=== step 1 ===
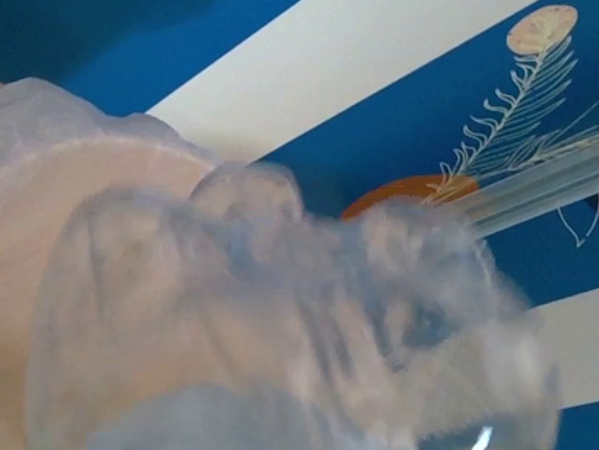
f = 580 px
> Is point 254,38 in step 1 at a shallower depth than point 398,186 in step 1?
Yes.
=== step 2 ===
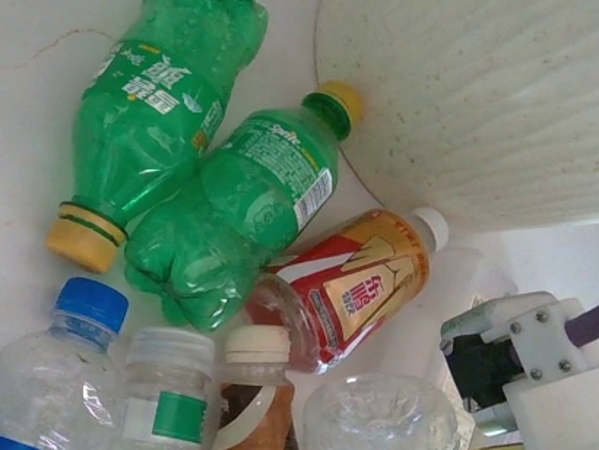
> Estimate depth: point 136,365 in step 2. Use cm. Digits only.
24.4
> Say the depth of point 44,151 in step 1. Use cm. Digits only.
17.9
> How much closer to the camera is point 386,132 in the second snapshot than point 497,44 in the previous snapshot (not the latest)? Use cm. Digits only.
12.0
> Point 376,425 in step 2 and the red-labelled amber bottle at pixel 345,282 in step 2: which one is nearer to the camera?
point 376,425 in step 2
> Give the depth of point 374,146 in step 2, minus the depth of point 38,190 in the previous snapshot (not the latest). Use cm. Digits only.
15.8
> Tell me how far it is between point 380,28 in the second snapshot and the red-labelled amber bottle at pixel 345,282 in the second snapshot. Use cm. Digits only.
14.4
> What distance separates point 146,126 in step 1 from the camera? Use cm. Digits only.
24.0
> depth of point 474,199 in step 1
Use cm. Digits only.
69.0
